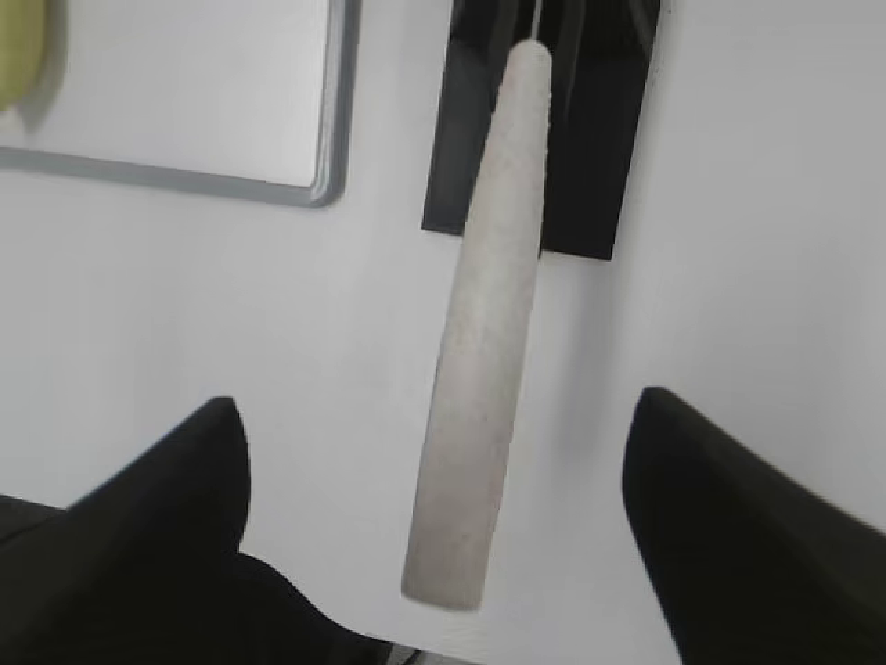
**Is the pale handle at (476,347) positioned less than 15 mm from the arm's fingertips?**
No.

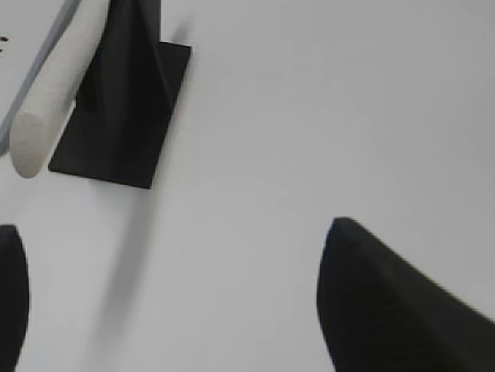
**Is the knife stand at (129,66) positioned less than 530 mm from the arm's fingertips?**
Yes.

